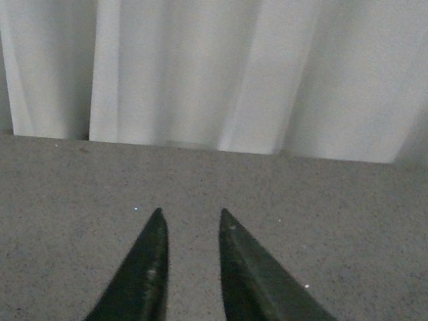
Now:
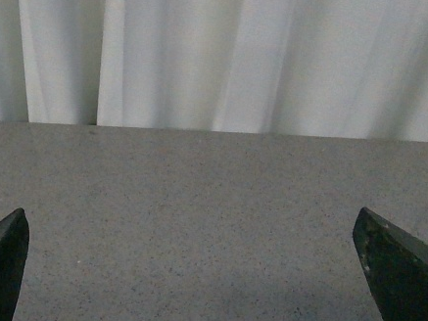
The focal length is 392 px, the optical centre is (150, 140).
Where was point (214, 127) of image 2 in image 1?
[220, 147]
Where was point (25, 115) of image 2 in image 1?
[10, 128]
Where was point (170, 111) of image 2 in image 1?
[172, 127]
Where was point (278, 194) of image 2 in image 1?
[292, 236]
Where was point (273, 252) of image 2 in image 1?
hidden
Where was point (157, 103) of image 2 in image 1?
[156, 119]
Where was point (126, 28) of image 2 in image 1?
[122, 37]
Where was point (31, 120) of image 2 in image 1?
[16, 133]
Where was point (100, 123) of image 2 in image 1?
[92, 138]
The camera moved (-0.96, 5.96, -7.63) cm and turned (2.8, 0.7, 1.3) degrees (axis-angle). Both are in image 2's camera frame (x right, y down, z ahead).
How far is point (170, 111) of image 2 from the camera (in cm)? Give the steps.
Match in image 1: (172, 127)
Lens distortion: small
Without the rotation = (172, 127) rotated by (-2.8, -0.7, -1.3) degrees = (167, 146)
Disparity in y = 146 - 111 = 35 px
Pixels from centre = 146 - 140 = 6 px
Depth = (focal length * move down - pixels from centre * move ahead) / disparity = (392 * 5.96 - 6 * (-7.63)) / 35 = (2336.32 - (-45.78)) / 35 = 2382.1 / 35 = 68.1 cm
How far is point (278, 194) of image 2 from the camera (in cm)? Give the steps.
Match in image 1: (292, 236)
Lens distortion: small
Without the rotation = (292, 236) rotated by (-2.8, -0.7, -1.3) degrees = (291, 253)
Disparity in y = 253 - 194 = 59 px
Pixels from centre = 253 - 140 = 113 px
Depth = (focal length * move down - pixels from centre * move ahead) / disparity = (392 * 5.96 - 113 * (-7.63)) / 59 = (2336.32 - (-862.19)) / 59 = 3198.51 / 59 = 54.2 cm
